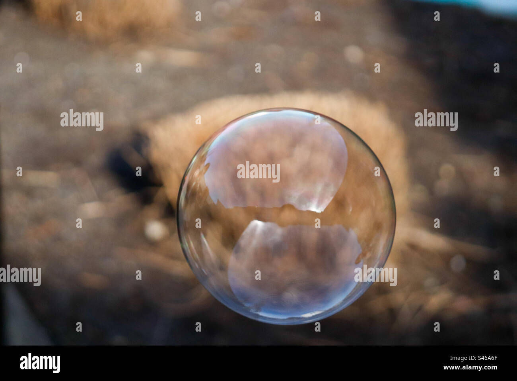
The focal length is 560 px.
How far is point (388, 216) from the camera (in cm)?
25.0
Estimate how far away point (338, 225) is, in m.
0.235
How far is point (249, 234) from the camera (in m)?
0.237
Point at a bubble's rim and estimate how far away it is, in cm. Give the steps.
Pixel: (255, 315)
Endpoints: (239, 116), (317, 320)
Apparent span = √((317 - 239)² + (320 - 116)²) = 218 px
Actual span ≈ 10.0 cm
Depth = focal length · actual span / apparent span = 560 · 10.0 / 218 = 25.7 cm
